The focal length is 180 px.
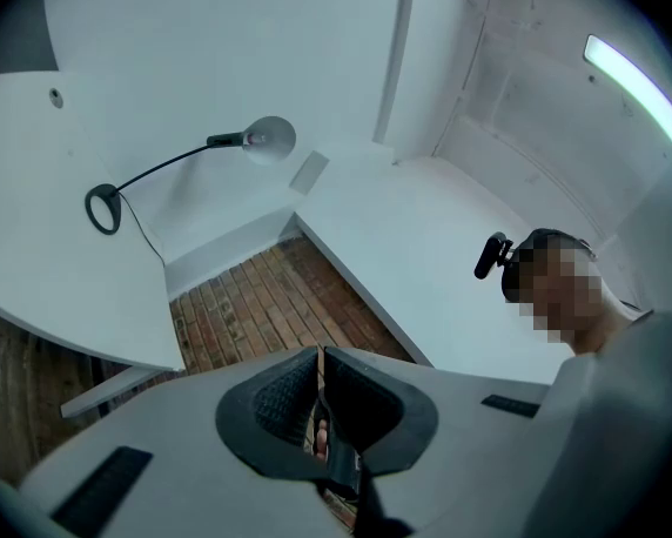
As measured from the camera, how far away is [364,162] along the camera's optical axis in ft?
2.850

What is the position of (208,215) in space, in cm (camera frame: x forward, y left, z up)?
(65.7, 56.7, 23.7)

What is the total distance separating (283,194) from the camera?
79.8 cm

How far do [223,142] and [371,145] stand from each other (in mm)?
834

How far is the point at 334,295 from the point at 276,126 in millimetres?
646

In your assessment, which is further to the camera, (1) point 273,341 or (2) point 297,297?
(2) point 297,297

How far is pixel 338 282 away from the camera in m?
0.798

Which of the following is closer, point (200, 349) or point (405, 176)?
point (200, 349)

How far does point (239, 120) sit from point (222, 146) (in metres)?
0.168

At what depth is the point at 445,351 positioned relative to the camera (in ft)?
1.785

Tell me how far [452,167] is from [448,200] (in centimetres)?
70.3

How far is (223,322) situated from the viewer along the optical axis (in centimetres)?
62.8

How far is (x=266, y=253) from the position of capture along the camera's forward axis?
32.88 inches

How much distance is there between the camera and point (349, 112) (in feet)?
2.346

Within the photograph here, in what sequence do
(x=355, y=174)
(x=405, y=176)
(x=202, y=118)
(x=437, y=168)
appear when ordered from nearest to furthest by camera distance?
(x=202, y=118), (x=355, y=174), (x=405, y=176), (x=437, y=168)

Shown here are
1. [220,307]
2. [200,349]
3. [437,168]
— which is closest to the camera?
[200,349]

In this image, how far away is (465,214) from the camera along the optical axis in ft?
3.218

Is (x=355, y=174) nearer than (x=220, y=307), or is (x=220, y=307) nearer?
(x=220, y=307)

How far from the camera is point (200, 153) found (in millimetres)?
457

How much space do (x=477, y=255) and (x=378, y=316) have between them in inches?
25.45

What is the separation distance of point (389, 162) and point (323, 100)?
57.2 centimetres

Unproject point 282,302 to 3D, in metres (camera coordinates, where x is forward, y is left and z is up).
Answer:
(0.713, 0.221, -0.142)

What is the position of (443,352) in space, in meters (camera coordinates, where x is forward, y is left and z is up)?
(0.542, -0.373, -0.290)
